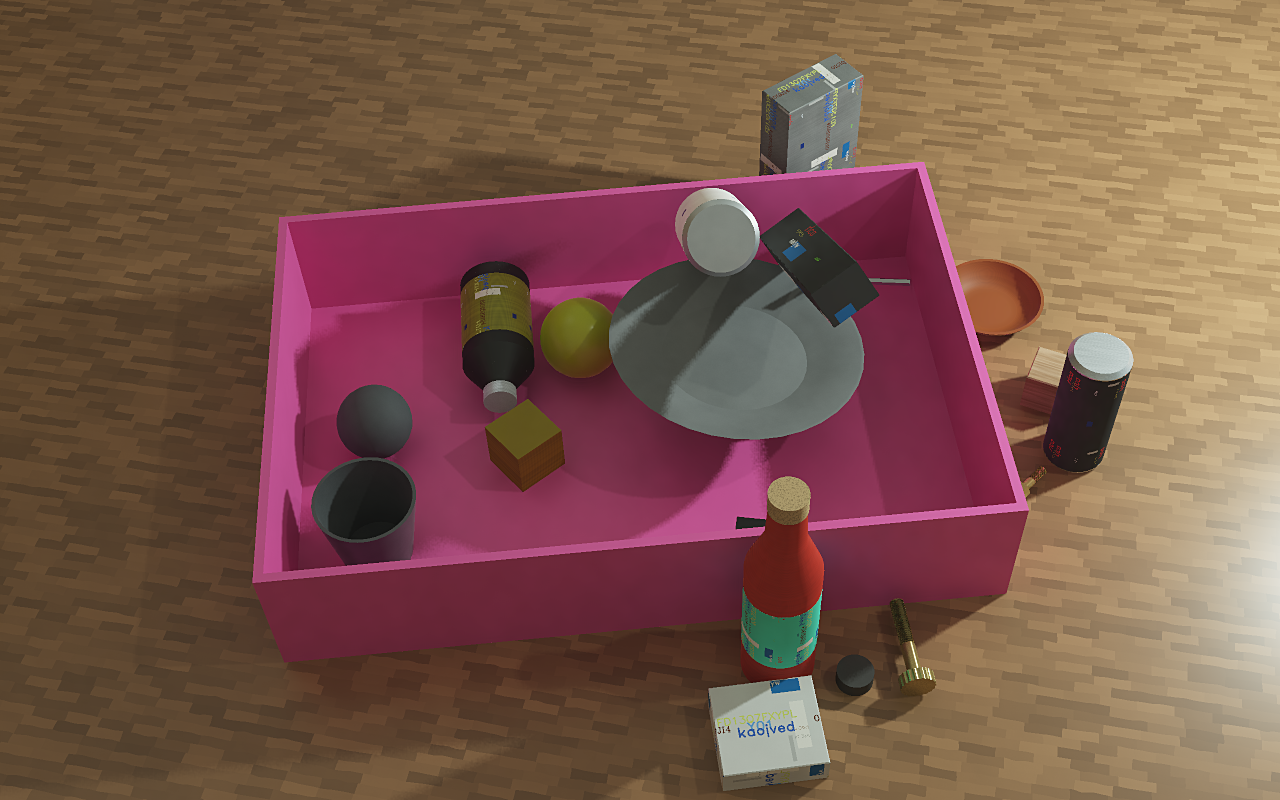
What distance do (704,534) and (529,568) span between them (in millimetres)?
138

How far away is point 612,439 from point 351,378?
0.846ft

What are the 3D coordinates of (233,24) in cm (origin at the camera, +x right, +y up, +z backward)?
(-47.0, 43.4, -185.1)

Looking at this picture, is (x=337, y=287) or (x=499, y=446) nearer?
(x=499, y=446)

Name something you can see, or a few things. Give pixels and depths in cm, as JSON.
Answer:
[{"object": "can", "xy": [717, 232], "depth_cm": 135.1}]

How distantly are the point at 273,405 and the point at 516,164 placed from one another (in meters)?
0.469

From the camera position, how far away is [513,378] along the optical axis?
1.441 meters

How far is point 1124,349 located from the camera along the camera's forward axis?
1.322 m

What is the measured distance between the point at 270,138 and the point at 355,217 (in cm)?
30.8

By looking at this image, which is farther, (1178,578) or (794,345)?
(794,345)

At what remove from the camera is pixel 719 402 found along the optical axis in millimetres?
1376

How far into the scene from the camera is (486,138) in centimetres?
171.3

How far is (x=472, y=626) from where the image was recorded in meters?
1.297

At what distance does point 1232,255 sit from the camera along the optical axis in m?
1.570

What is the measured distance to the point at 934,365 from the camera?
148.9 cm

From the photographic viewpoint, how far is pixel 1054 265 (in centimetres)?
156.9

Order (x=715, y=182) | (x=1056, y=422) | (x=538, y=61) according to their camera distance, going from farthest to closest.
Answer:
(x=538, y=61)
(x=715, y=182)
(x=1056, y=422)

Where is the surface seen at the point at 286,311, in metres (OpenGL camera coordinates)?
(-0.315, 0.079, -1.424)
